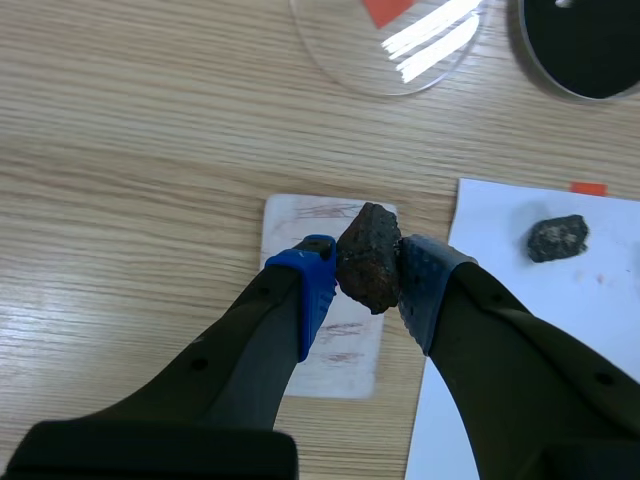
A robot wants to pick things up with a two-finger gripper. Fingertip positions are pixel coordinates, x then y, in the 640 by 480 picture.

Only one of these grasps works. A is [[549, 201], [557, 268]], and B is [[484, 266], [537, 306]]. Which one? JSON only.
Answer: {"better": "A", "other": "misses"}

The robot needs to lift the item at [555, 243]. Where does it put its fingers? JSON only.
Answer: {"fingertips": [[539, 198], [558, 275]]}

